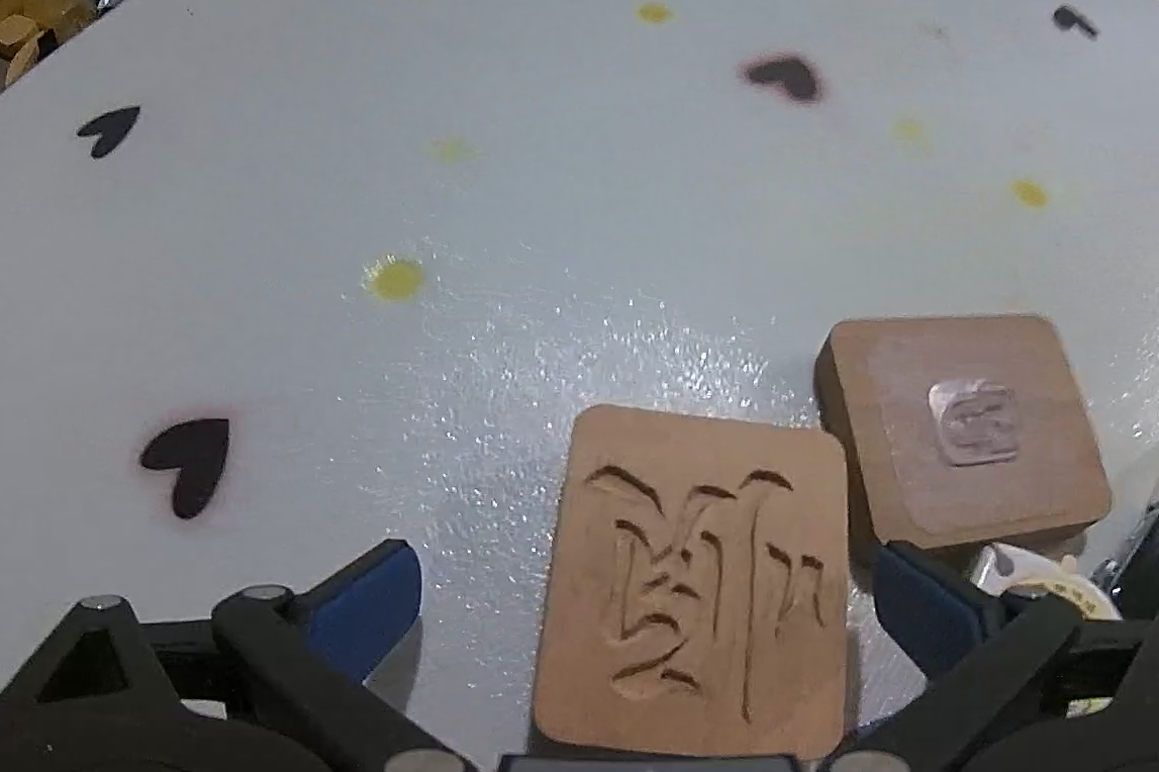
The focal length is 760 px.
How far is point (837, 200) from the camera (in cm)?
23.2
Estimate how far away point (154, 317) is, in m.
0.191
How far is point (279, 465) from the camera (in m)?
0.174
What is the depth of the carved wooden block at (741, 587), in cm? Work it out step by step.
Real size ≈ 6.2 cm
Edges: (550, 571), (847, 597)
Size in pixels = √((847 - 550)² + (597 - 571)²) = 298 px
Distance = focal length · real size / size in pixels = 760 · 6.2 / 298 = 15.8 cm
